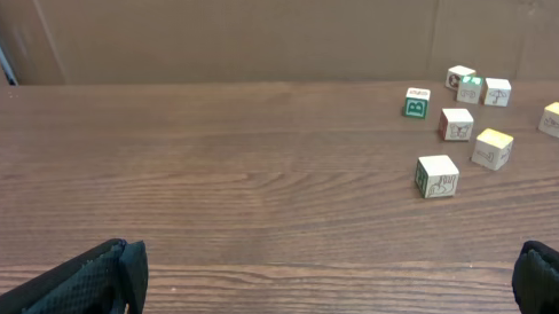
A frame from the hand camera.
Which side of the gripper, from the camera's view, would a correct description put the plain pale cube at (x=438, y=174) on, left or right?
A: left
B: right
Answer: B
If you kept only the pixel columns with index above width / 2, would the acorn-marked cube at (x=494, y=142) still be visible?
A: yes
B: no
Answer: A
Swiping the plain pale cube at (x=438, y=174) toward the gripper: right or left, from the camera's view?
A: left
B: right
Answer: A
